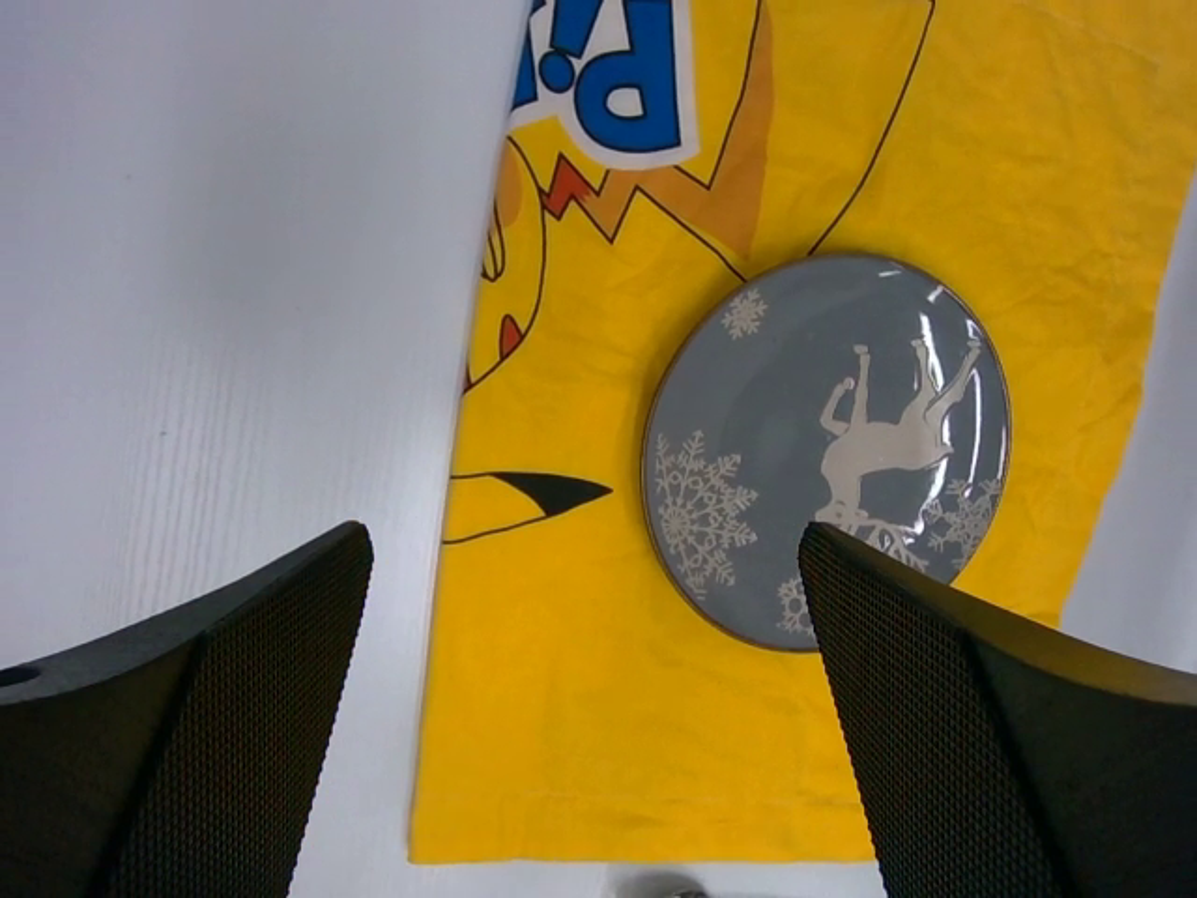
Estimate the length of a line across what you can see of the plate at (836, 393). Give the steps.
True size ≈ 20.9 cm
Edge pixels: (651, 533), (995, 356)
Size in pixels = sqrt((995 - 651)^2 + (533 - 356)^2) = 387 px
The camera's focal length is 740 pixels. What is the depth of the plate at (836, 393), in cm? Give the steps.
Distance = focal length * true size / size in pixels = 740 * 20.9 / 387 = 40.0 cm
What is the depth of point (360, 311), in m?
0.34
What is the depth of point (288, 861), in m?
0.11
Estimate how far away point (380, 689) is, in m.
0.37
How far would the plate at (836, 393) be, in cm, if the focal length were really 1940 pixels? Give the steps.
Distance = focal length * true size / size in pixels = 1940 * 20.9 / 387 = 104.8 cm
